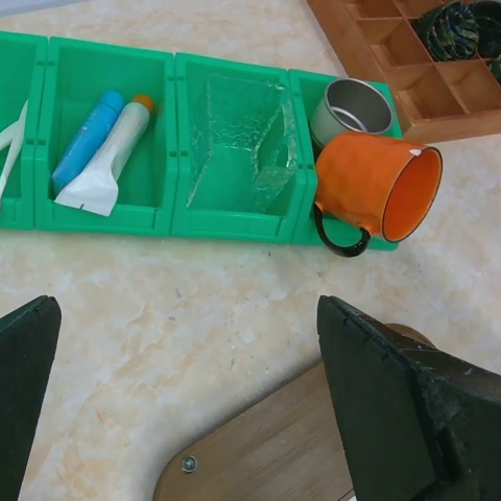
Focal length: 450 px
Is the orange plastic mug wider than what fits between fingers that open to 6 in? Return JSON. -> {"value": false}
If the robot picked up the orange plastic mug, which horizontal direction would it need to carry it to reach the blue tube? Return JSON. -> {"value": "left"}
